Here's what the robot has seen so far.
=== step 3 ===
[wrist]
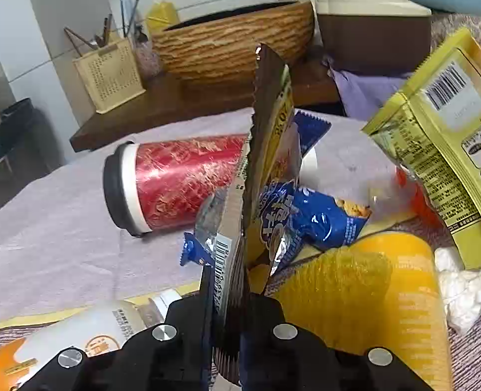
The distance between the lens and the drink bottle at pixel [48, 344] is 134 millimeters.
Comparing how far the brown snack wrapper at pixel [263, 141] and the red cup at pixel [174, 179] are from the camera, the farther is the red cup.
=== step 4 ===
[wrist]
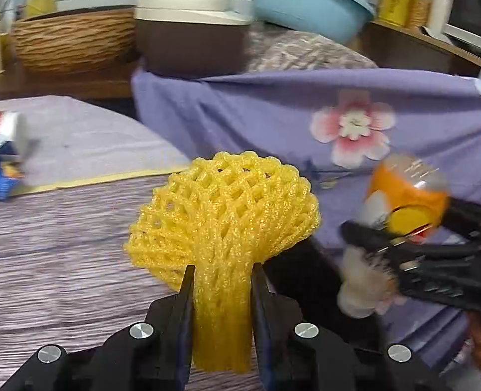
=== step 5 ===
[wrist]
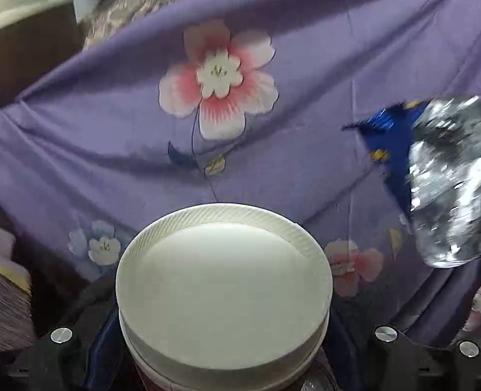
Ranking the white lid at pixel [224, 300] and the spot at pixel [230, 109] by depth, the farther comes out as the spot at pixel [230, 109].
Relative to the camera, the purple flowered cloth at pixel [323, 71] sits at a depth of 335 millimeters.
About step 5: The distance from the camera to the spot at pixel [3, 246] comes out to 253 millimeters.
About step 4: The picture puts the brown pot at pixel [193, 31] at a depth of 503 millimeters.
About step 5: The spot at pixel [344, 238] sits 470 millimeters from the camera.
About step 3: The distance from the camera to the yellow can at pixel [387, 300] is 124 millimeters.
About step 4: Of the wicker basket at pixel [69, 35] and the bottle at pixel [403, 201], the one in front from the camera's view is the bottle.
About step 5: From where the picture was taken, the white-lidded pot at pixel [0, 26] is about 274 millimeters away.
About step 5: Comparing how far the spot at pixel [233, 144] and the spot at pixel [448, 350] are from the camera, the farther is the spot at pixel [233, 144].
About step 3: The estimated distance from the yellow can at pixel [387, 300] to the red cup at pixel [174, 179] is 175 millimeters.
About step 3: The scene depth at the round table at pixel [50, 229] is 319 millimeters.
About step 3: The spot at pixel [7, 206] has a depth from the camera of 387 millimeters.
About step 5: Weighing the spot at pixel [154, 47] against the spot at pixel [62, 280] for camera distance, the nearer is the spot at pixel [154, 47].
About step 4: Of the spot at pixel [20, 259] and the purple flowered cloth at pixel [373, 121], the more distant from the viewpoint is the purple flowered cloth at pixel [373, 121].
